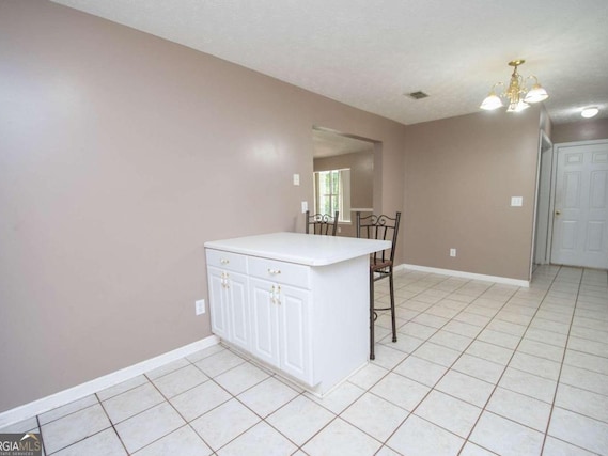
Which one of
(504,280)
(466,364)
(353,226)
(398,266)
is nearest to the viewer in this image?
(466,364)

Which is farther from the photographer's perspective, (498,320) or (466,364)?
(498,320)

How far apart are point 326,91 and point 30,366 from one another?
3.29m

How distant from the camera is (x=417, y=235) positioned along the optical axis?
15.6 ft

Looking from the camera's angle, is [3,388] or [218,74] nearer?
[3,388]

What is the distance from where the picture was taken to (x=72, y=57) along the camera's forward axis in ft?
5.95

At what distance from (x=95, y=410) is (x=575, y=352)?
340 centimetres

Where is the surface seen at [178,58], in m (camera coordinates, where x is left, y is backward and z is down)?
(0.94, -2.24, -1.29)

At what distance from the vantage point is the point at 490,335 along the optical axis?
2.52 metres

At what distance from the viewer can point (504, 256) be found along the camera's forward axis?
3.95 metres

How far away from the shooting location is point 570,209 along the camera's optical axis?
4.67m

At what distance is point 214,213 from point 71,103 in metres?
1.13

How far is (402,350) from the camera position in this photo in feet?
7.66

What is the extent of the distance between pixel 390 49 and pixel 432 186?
8.99ft

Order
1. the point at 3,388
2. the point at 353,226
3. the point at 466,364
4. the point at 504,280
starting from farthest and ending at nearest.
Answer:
the point at 353,226, the point at 504,280, the point at 466,364, the point at 3,388

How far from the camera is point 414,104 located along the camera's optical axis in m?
3.63

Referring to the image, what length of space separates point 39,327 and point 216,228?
1244 mm

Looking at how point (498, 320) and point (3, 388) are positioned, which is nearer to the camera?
point (3, 388)

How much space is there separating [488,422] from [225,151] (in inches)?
102

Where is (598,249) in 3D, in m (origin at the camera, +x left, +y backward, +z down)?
(-4.75, -4.49, 0.34)

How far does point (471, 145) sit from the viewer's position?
4.12 meters

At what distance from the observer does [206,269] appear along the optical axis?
2.48m

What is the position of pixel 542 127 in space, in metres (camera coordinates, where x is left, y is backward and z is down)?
(-3.20, -3.77, -1.35)
